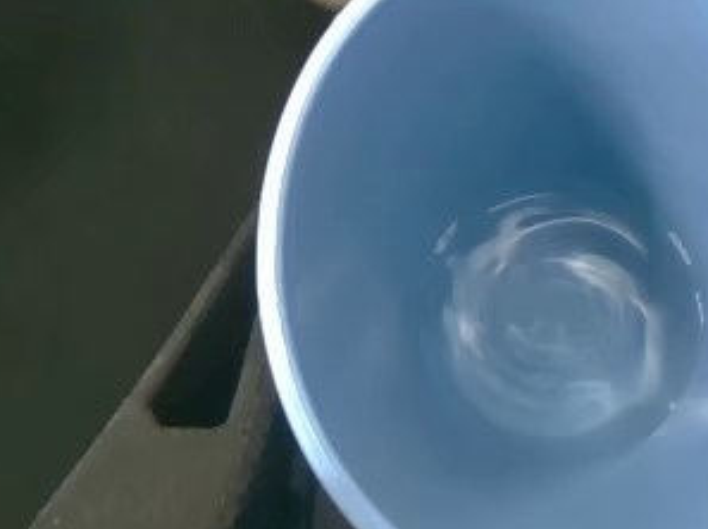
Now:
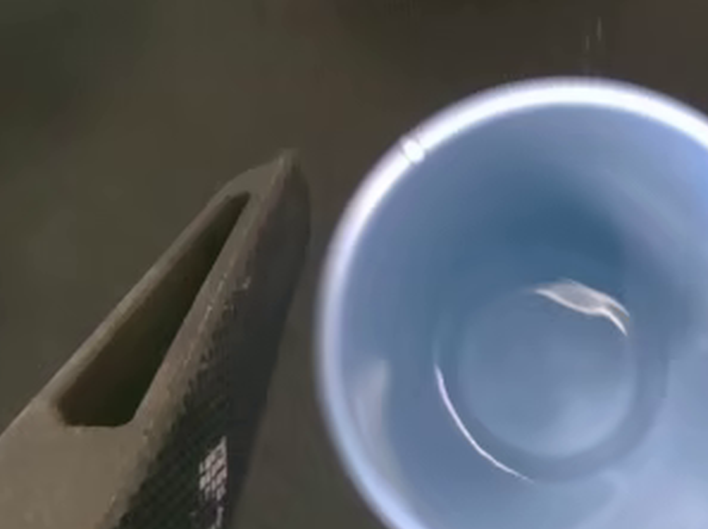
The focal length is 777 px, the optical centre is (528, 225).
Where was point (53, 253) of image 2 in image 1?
[26, 286]
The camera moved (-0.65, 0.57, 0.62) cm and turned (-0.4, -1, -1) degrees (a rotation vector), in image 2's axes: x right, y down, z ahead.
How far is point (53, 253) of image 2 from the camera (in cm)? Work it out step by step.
Same point in image 1: (26, 286)
Lens distortion: small
With the camera's turn undone = (26, 286) rotated by (0.4, 1, 1) degrees = (44, 271)
Shift in y = 271 - 253 = 18 px
Pixels from centre = 271 - 225 = 46 px
Depth = (focal length · move down - pixels from centre · move ahead) / shift = (777 · 0.57 - 46 · 0.62) / 18 = (442.89 - 28.52) / 18 = 414.37 / 18 = 23.0 cm
